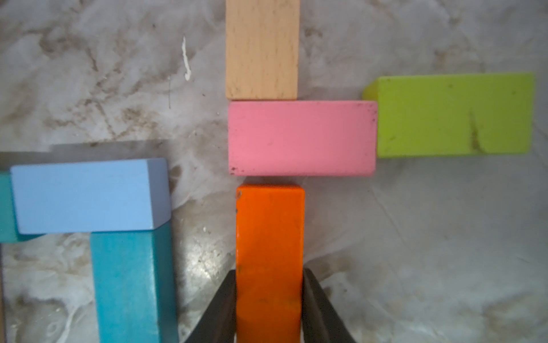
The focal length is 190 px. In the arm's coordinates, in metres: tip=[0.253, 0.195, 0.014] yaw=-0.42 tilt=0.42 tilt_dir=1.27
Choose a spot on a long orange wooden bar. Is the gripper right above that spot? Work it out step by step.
Long orange wooden bar: pixel (270, 232)
Where the gripper would land: (271, 280)
Gap right in the picture ≈ 0.000 m
Gap up in the picture ≈ 0.027 m
Picture right, in the arm's axes = (cos(yaw), sin(yaw)) = (cos(-0.42), sin(-0.42)) = (0.913, -0.408)
Picture up, in the arm's axes = (-sin(yaw), cos(yaw)) = (0.408, 0.913)
Move = gap right × picture right + gap up × picture up = 0.000 × (0.913, -0.408) + 0.027 × (0.408, 0.913) = (0.011, 0.025) m
Target = tip + move = (0.253, 0.195) + (0.011, 0.025) = (0.264, 0.220) m
Distance to move = √(0.011² + 0.025²) = 0.027 m
Lined up (within 0.02 m)? 0.027 ≥ 0.02, so no
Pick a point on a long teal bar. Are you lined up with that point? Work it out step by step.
Long teal bar: pixel (133, 285)
Where the gripper would land: (271, 280)
Gap right in the picture ≈ -0.060 m
Gap up in the picture ≈ 0.004 m
Picture right, in the arm's axes = (cos(yaw), sin(yaw)) = (cos(-0.42), sin(-0.42)) = (0.913, -0.408)
Picture up, in the arm's axes = (-sin(yaw), cos(yaw)) = (0.408, 0.913)
Move = gap right × picture right + gap up × picture up = -0.060 × (0.913, -0.408) + 0.004 × (0.408, 0.913) = (-0.053, 0.028) m
Target = tip + move = (0.253, 0.195) + (-0.053, 0.028) = (0.200, 0.223) m
Distance to move = √((-0.053)² + 0.028²) = 0.060 m
Lined up (within 0.02 m)? 0.060 ≥ 0.02, so no
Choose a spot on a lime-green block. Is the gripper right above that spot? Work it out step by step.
Lime-green block: pixel (454, 116)
Where the gripper would land: (271, 280)
Gap right in the picture ≈ 0.073 m
Gap up in the picture ≈ 0.072 m
Picture right, in the arm's axes = (cos(yaw), sin(yaw)) = (cos(-0.42), sin(-0.42)) = (0.913, -0.408)
Picture up, in the arm's axes = (-sin(yaw), cos(yaw)) = (0.408, 0.913)
Move = gap right × picture right + gap up × picture up = 0.073 × (0.913, -0.408) + 0.072 × (0.408, 0.913) = (0.096, 0.036) m
Target = tip + move = (0.253, 0.195) + (0.096, 0.036) = (0.349, 0.231) m
Distance to move = √(0.096² + 0.036²) = 0.103 m
Lined up (within 0.02 m)? 0.103 ≥ 0.02, so no
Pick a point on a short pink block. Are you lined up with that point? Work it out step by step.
Short pink block: pixel (303, 137)
Where the gripper would land: (271, 280)
Gap right in the picture ≈ 0.013 m
Gap up in the picture ≈ 0.064 m
Picture right, in the arm's axes = (cos(yaw), sin(yaw)) = (cos(-0.42), sin(-0.42)) = (0.913, -0.408)
Picture up, in the arm's axes = (-sin(yaw), cos(yaw)) = (0.408, 0.913)
Move = gap right × picture right + gap up × picture up = 0.013 × (0.913, -0.408) + 0.064 × (0.408, 0.913) = (0.038, 0.053) m
Target = tip + move = (0.253, 0.195) + (0.038, 0.053) = (0.291, 0.248) m
Distance to move = √(0.038² + 0.053²) = 0.065 m
Lined up (within 0.02 m)? 0.065 ≥ 0.02, so no
